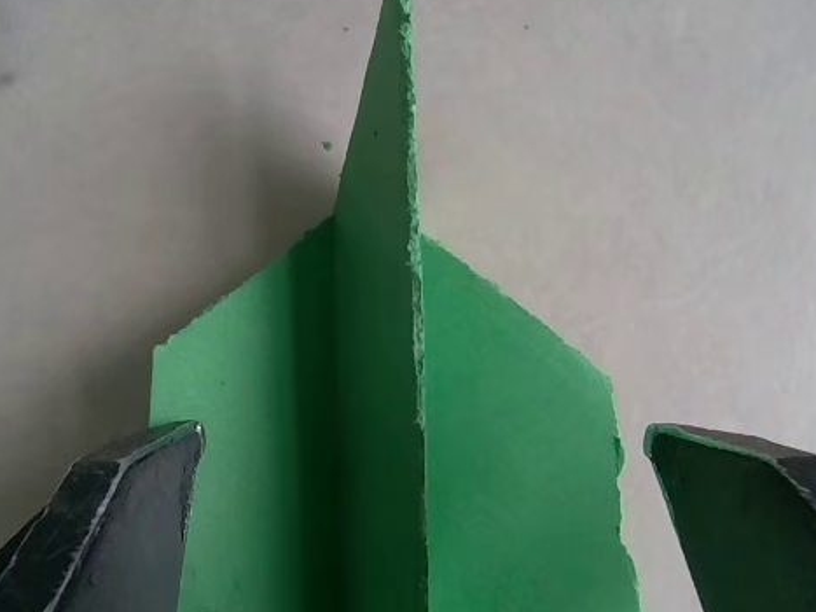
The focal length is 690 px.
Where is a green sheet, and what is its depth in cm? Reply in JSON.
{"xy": [500, 602], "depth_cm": 10.8}
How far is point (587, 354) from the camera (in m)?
0.146
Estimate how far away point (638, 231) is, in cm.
15.4
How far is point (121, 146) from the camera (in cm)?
14.5
